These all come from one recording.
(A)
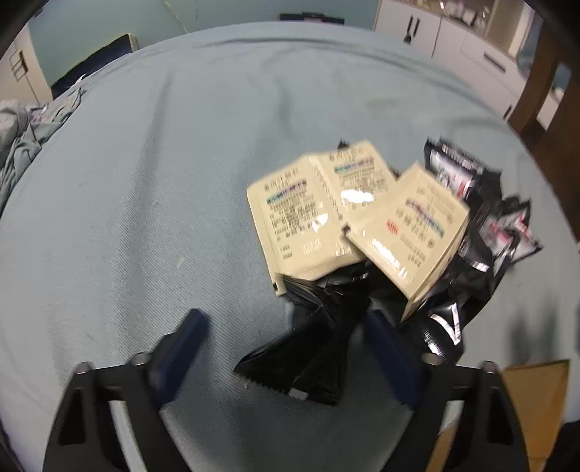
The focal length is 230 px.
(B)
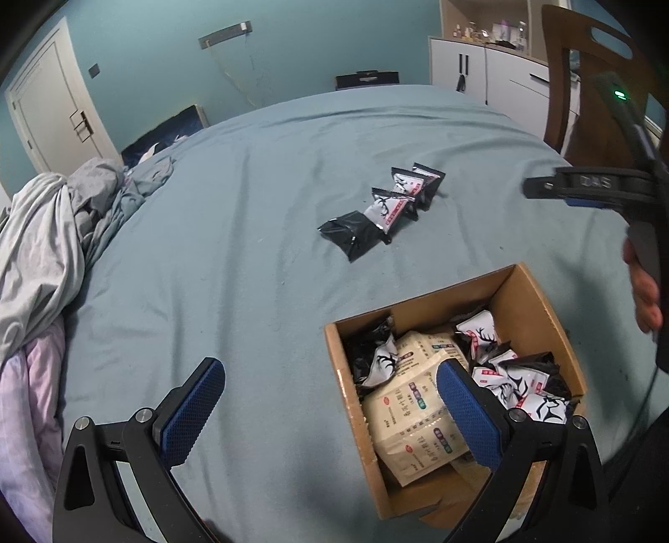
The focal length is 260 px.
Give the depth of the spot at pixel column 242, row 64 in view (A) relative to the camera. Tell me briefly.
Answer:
Depth: 10.1 inches.
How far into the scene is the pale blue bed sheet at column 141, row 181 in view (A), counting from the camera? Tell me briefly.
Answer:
It's roughly 5.9 inches from the lens.
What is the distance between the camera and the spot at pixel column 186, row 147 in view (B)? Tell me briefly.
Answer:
It's about 25.6 inches away.
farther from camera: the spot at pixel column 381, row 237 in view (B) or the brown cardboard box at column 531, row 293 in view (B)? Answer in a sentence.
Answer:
The spot at pixel column 381, row 237 in view (B), it's more distant.
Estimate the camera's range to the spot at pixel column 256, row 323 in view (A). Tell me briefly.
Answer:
Somewhere near 4.5 inches.
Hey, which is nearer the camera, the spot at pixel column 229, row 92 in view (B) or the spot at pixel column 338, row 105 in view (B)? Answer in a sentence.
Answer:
The closer one is the spot at pixel column 338, row 105 in view (B).
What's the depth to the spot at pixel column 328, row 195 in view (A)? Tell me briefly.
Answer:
The depth is 4.9 inches.
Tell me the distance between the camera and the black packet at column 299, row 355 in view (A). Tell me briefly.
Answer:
The depth is 3.6 inches.
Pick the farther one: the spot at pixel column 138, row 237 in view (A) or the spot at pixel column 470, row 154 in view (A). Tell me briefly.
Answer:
Probably the spot at pixel column 470, row 154 in view (A).
